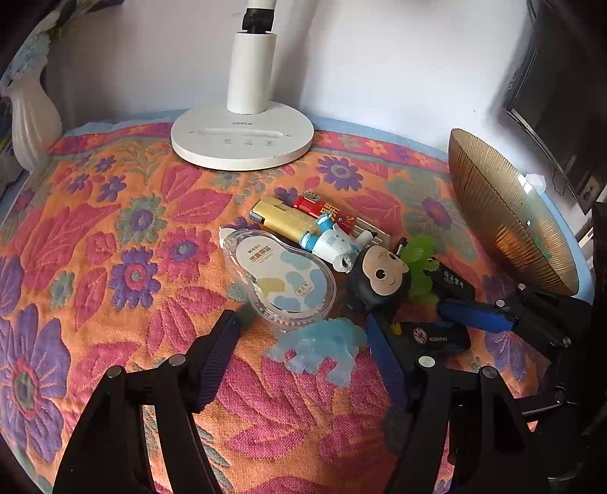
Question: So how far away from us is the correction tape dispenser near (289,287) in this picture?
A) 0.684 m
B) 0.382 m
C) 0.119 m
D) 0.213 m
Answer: C

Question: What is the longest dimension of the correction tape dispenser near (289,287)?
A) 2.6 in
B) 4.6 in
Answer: A

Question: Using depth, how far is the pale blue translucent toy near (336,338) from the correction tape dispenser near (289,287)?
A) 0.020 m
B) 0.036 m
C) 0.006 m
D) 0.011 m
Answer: B

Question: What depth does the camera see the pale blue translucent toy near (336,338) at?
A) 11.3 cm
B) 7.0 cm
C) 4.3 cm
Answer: A

